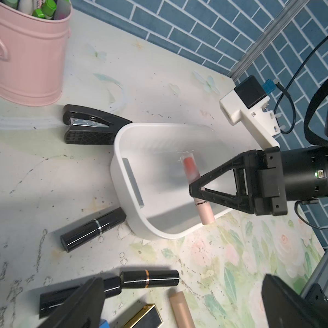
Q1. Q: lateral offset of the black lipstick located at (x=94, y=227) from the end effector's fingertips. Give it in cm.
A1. Left by 10.7 centimeters

